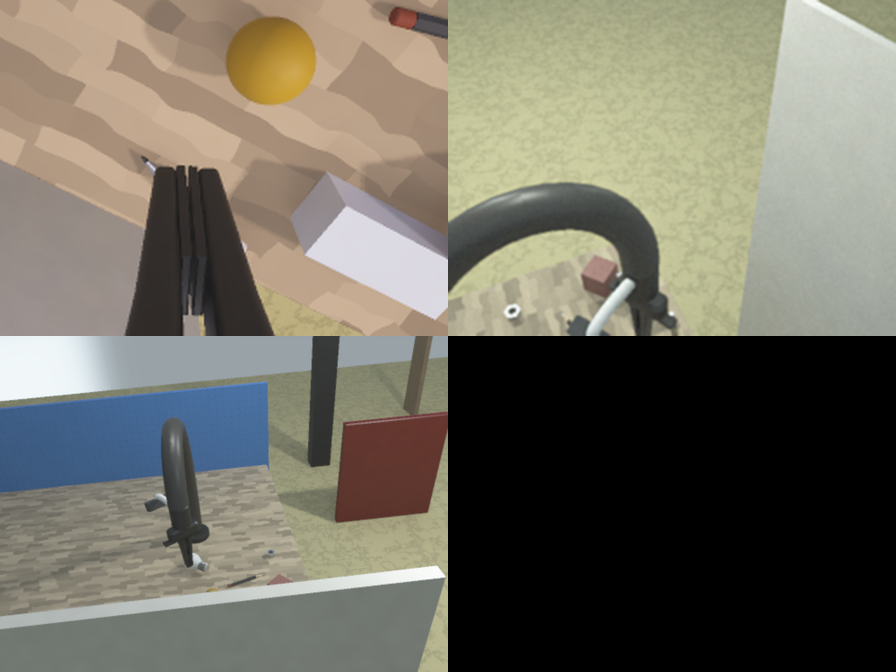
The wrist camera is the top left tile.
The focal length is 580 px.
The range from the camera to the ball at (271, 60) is 10.3 inches.
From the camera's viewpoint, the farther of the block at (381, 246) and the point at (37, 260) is the point at (37, 260).
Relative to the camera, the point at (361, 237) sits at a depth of 12.8 inches.
